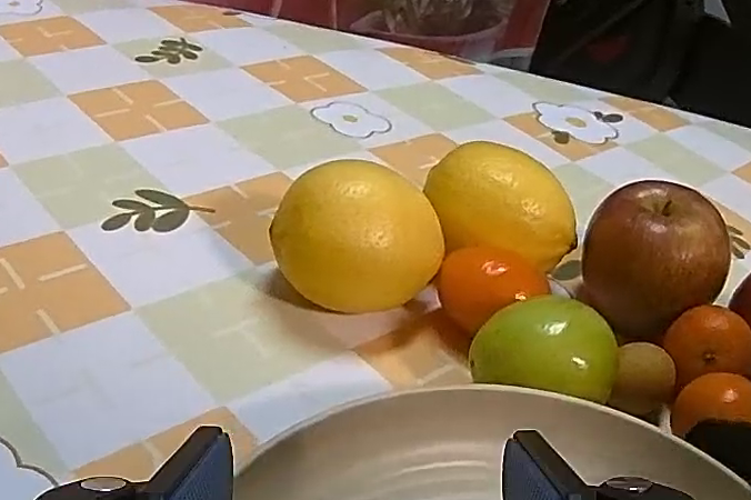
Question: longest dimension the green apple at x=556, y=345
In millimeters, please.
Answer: 48 millimeters.

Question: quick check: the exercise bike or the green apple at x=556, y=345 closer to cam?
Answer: The green apple.

